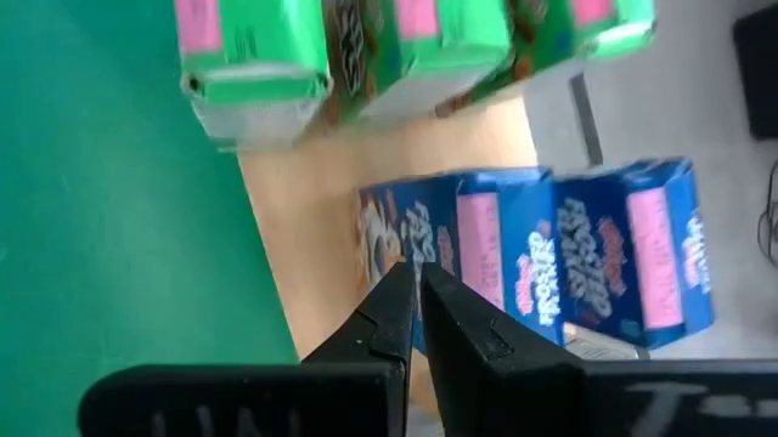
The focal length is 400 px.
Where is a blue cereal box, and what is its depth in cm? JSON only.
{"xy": [633, 268], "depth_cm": 15.5}
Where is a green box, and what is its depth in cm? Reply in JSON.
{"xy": [255, 66], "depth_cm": 10.1}
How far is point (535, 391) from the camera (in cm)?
4.4
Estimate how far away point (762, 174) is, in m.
1.935
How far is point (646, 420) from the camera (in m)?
0.036
